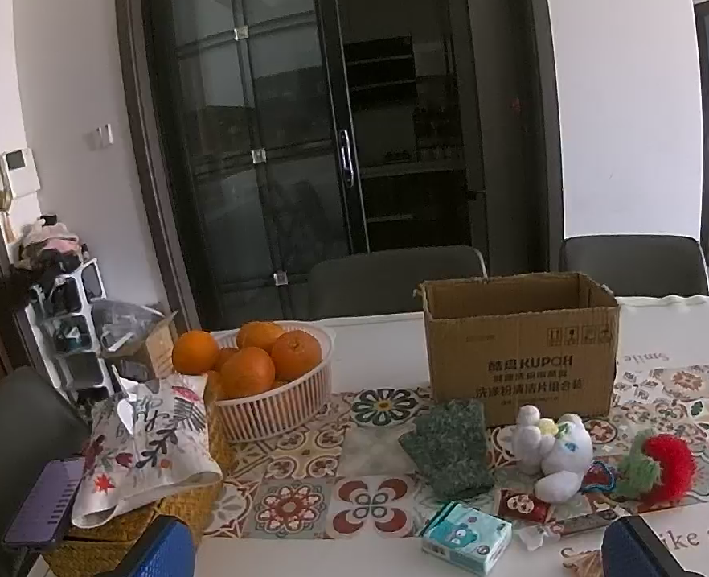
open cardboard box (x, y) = <521, 340>
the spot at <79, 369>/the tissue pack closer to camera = tissue pack
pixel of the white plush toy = <553, 456>
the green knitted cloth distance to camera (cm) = 50
